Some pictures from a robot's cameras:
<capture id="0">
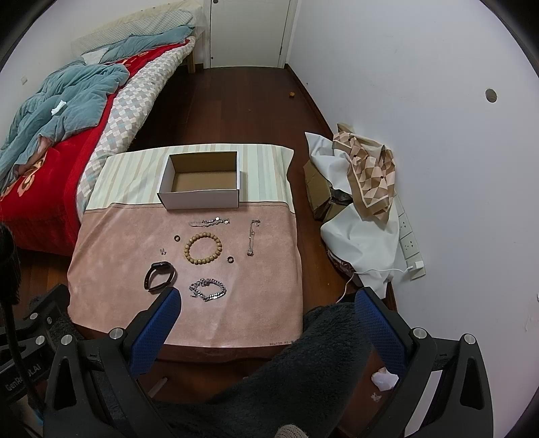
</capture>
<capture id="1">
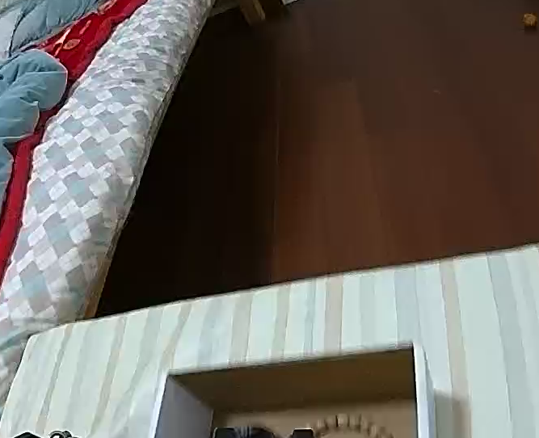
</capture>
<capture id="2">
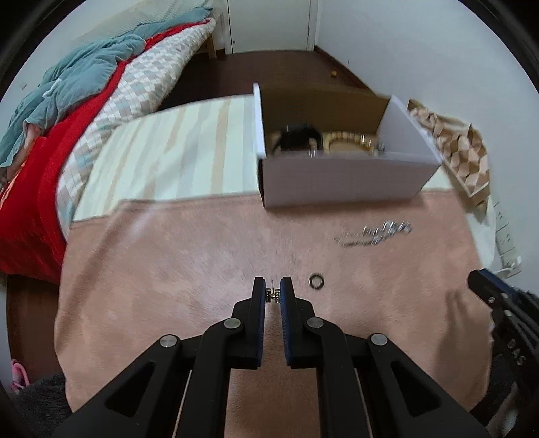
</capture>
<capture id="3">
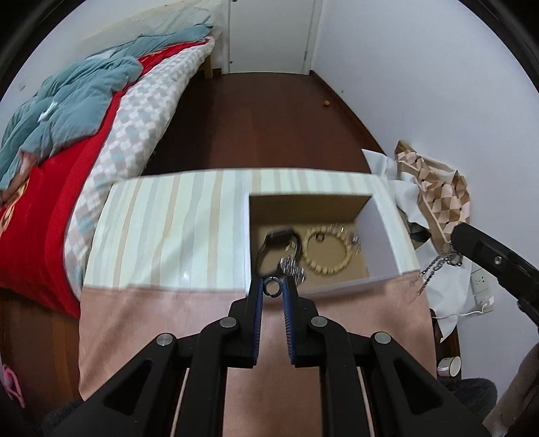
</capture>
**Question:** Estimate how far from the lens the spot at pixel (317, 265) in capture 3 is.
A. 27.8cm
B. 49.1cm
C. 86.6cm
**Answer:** A.

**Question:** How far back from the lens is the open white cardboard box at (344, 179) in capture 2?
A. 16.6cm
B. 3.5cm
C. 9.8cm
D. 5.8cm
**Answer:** A.

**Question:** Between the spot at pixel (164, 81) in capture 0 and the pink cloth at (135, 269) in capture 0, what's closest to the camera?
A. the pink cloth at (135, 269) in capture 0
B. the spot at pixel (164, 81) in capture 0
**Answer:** A.

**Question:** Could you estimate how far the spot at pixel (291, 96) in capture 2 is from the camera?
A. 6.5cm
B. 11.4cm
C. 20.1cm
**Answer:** C.

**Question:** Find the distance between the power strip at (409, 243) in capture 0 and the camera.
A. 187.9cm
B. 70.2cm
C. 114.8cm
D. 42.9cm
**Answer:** B.

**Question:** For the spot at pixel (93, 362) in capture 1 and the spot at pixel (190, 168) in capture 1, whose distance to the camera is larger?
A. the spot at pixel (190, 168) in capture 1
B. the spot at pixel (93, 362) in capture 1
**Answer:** A.

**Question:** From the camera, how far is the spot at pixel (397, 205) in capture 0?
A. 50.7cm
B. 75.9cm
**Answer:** B.

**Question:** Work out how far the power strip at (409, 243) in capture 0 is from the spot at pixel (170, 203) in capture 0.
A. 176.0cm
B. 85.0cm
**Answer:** B.

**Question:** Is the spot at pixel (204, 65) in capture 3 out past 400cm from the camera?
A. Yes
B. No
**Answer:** B.

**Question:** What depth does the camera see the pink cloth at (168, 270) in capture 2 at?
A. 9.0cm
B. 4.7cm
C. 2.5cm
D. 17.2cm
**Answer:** D.

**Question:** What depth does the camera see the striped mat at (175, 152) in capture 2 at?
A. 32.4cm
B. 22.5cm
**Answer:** B.

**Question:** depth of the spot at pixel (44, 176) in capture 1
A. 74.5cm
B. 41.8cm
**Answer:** A.

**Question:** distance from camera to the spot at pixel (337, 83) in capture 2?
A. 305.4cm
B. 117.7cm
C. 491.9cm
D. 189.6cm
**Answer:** B.

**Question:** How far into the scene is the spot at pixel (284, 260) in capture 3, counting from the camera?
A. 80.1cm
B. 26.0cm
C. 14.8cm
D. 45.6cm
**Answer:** B.

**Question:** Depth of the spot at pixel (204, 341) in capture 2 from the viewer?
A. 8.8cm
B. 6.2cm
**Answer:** B.

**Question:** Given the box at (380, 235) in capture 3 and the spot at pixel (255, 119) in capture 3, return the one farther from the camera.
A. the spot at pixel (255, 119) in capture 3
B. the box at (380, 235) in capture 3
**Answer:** A.

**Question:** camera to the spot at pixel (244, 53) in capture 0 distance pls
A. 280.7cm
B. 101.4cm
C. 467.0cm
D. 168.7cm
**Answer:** D.

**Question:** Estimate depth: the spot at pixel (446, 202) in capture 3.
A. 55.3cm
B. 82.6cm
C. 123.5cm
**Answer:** A.

